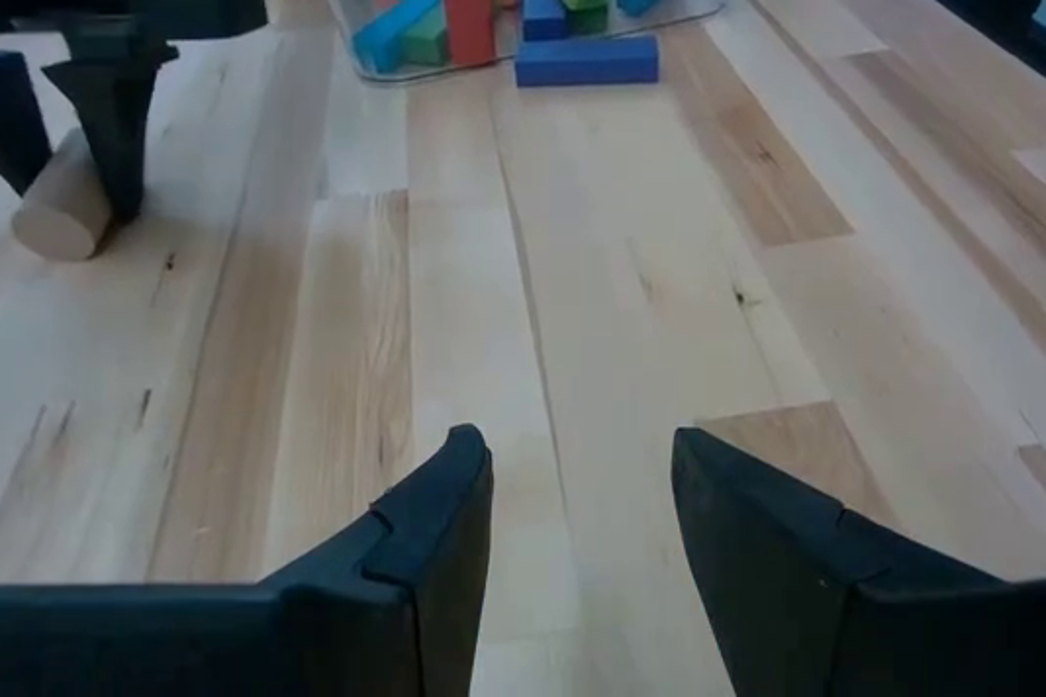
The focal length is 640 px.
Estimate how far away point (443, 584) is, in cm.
7.0
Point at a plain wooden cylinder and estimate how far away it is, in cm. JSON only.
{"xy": [61, 218], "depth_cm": 25.4}
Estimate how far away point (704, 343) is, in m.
0.220
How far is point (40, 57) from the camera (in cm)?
41.3
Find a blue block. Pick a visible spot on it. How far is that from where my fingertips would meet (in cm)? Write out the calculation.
Where the fingertips would meet: pixel (582, 462), depth ≈ 11.0 cm
Blue block: pixel (576, 61), depth ≈ 33.1 cm
Ahead = object depth - fingertip depth = 33.1 - 11.0 = 22.1 cm
Right of the fingertips ≈ 1.8 cm
Down from the fingertips ≈ -17.1 cm
Distance = sqrt(ahead^2 + right^2 + down^2) = sqrt(22.1^2 + 1.8^2 + (-17.1)^2) = 28.0 cm
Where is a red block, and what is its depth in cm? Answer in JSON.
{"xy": [475, 40], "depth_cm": 34.9}
